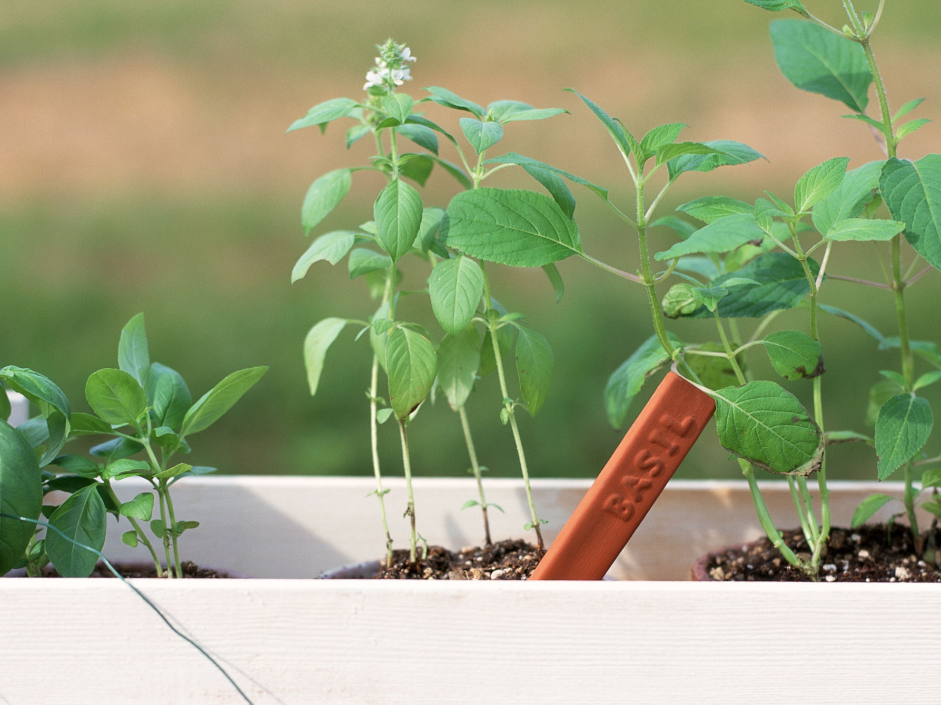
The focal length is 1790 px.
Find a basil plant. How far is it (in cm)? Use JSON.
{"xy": [442, 264], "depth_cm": 61.9}
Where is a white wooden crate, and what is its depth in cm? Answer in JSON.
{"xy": [526, 685], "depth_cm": 57.6}
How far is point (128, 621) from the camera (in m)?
0.569
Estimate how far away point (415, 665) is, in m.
0.575
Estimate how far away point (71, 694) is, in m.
0.572
